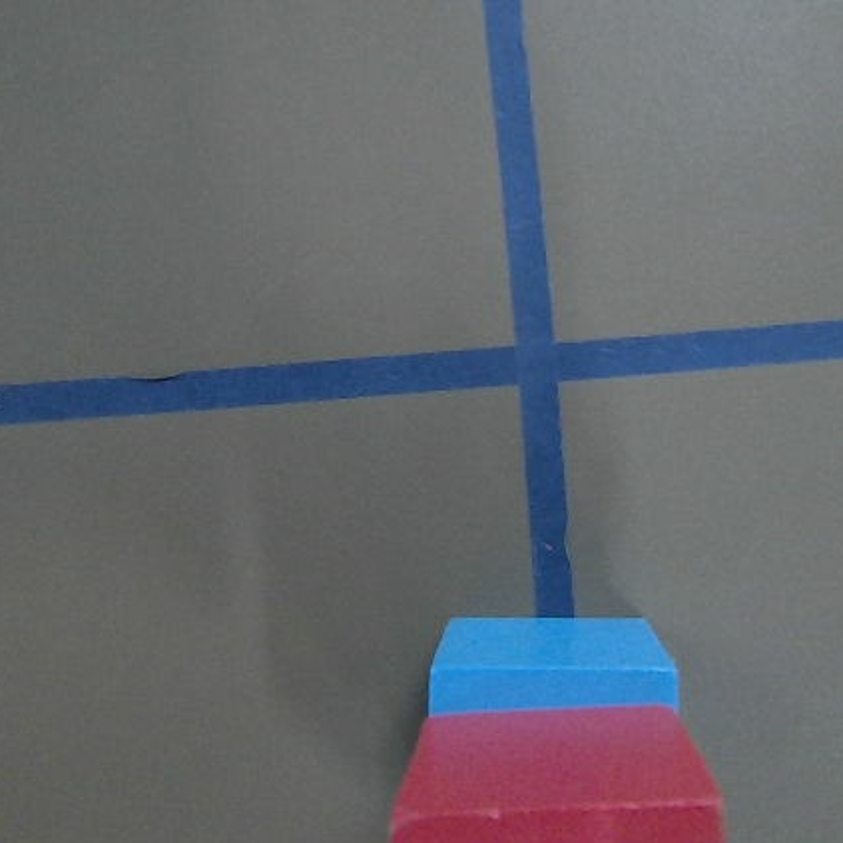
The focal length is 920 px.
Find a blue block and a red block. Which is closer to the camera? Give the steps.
Blue block: at (495, 664), depth ≈ 18.9 cm
Red block: at (553, 776), depth ≈ 15.3 cm
Comparison: 15.3 < 18.9
Answer: red block
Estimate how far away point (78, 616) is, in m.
0.23
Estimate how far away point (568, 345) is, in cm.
23.9
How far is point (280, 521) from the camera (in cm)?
23.5
